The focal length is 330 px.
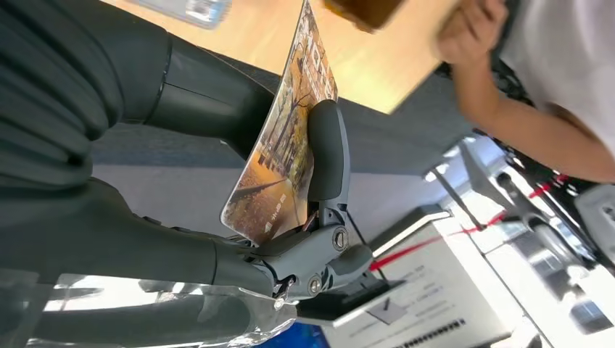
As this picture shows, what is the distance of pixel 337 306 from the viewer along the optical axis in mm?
1135

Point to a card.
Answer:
[284, 138]
